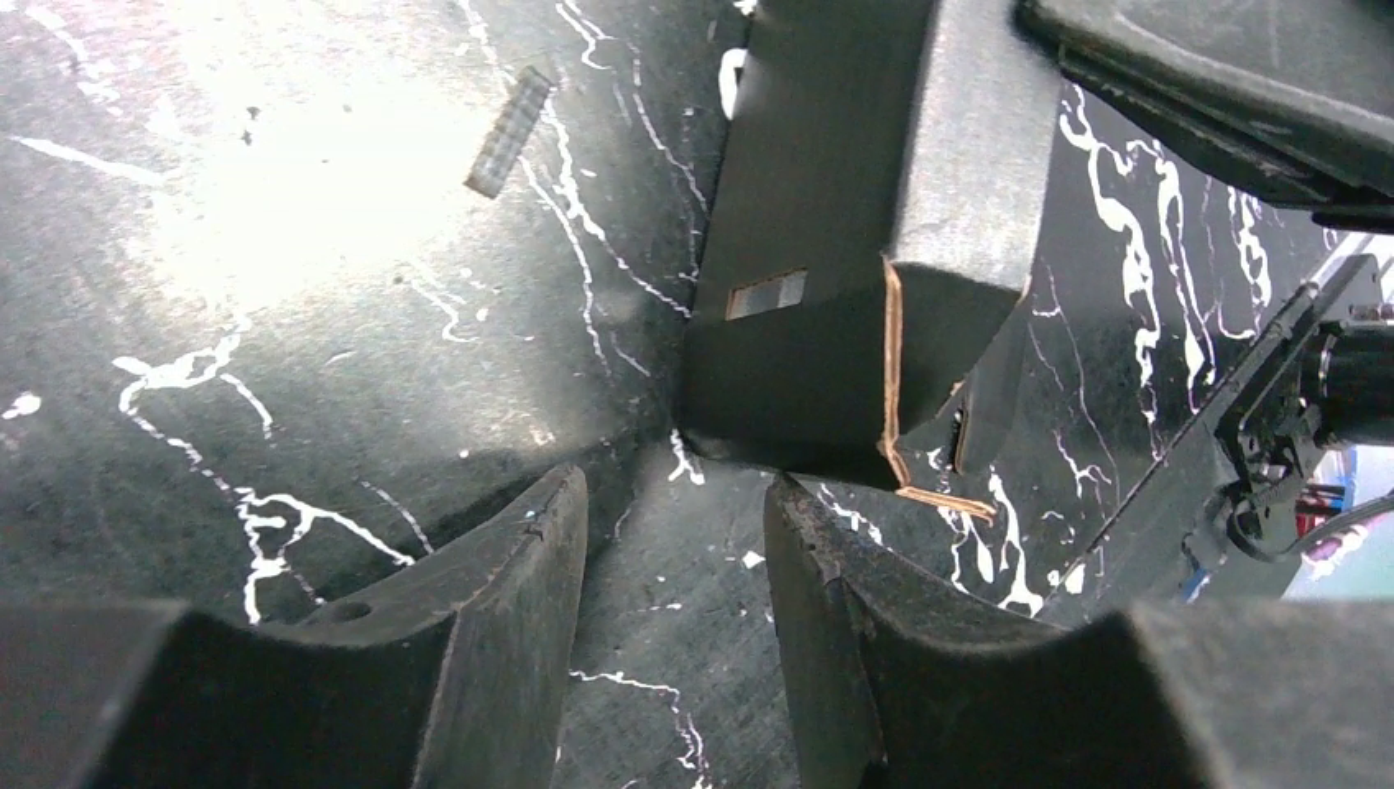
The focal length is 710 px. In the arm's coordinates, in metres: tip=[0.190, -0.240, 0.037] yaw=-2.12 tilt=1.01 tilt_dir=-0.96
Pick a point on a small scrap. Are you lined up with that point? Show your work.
Small scrap: at (505, 140)
Going straight down, the gripper lands at: (621, 476)
Offset right in the image ~ -0.030 m
Offset up in the image ~ 0.073 m
Image right, in the arm's axes = (cos(yaw), sin(yaw)) = (cos(-2.12), sin(-2.12)) = (-0.522, -0.853)
Image up, in the arm's axes = (-sin(yaw), cos(yaw)) = (0.853, -0.522)
Move = offset right * image right + offset up * image up = -0.030 * (-0.522, -0.853) + 0.073 * (0.853, -0.522) = (0.078, -0.013) m
Target = tip + move = (0.190, -0.240) + (0.078, -0.013) = (0.268, -0.253) m
Length of the move = sqrt(0.078**2 + (-0.013)**2) = 0.079 m
Lined up (within 0.02 m)? 0.079 >= 0.02, so no
